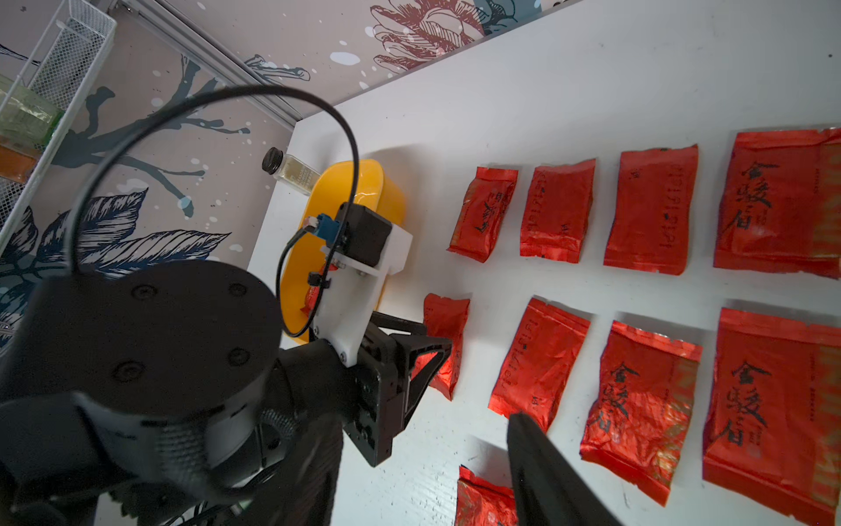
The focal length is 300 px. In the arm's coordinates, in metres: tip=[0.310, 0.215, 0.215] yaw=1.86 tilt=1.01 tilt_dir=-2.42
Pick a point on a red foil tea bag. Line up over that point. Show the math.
Red foil tea bag: at (641, 413)
Spot straight below the gripper: (554, 411)
Offset right in the image: about 0.059 m
Offset up in the image: about 0.000 m
Image right, in the arm's axes = (cos(yaw), sin(yaw)) = (cos(1.86), sin(1.86)) = (-0.285, 0.958)
Image up, in the arm's axes = (-sin(yaw), cos(yaw)) = (-0.958, -0.285)
Move = offset right * image right + offset up * image up = 0.059 * (-0.285, 0.958) + 0.000 * (-0.958, -0.285) = (-0.017, 0.057) m
Goal = tip + move = (0.310, 0.215) + (-0.017, 0.057) = (0.293, 0.272) m
Distance to move = sqrt((-0.017)^2 + 0.057^2) = 0.059 m
Lined up before moving (within 0.02 m)? 0.059 >= 0.02, so no
